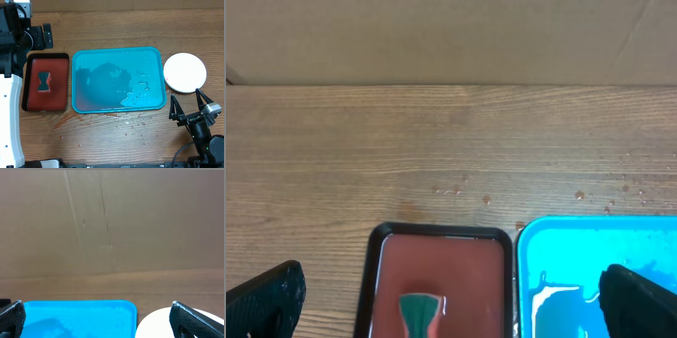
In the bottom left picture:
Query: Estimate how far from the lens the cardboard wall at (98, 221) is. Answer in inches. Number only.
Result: 24.6
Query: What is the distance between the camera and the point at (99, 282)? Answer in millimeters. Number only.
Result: 606
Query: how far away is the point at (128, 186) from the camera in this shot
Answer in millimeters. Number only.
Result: 559
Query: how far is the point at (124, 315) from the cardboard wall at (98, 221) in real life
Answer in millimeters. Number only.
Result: 381
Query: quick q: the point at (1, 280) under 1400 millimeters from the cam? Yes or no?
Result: Yes
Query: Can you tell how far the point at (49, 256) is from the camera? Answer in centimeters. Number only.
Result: 73.2
